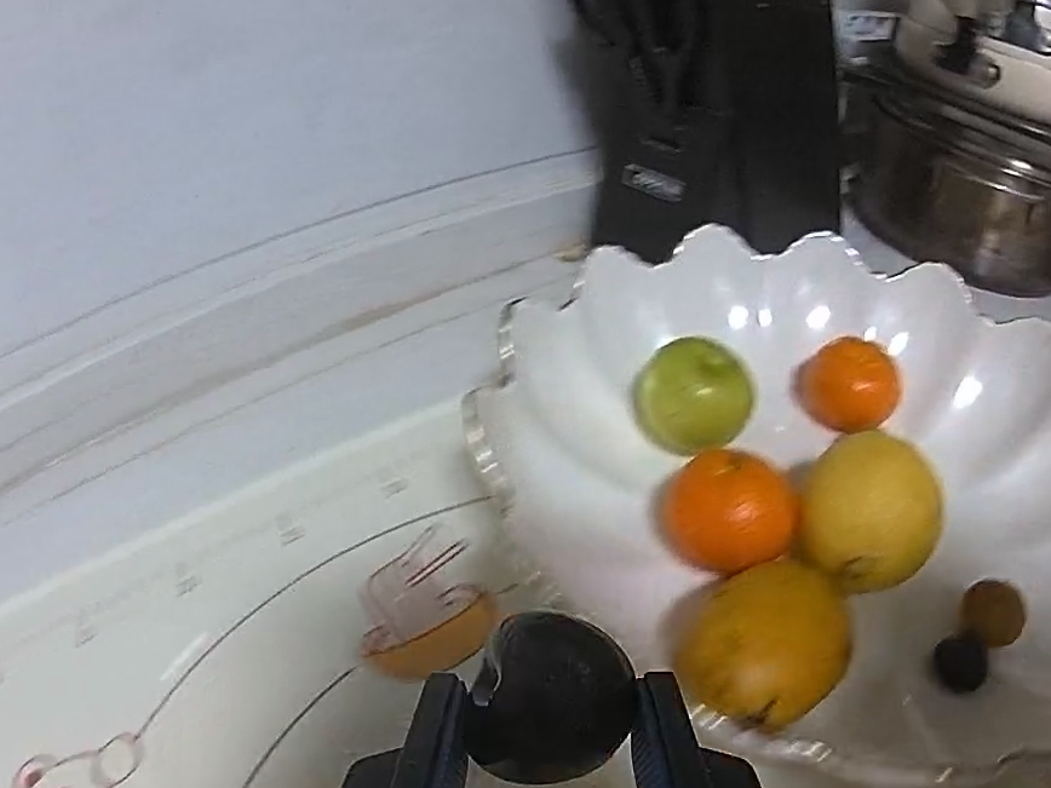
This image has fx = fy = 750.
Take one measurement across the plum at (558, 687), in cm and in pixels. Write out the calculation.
True span ≈ 2.9 cm
Opposite edges: (527, 783), (581, 619)
Span in pixels = √((581 − 527)² + (783 − 619)²) = 173 px
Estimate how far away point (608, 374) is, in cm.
32.2
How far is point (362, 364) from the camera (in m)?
0.38
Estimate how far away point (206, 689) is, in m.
0.24
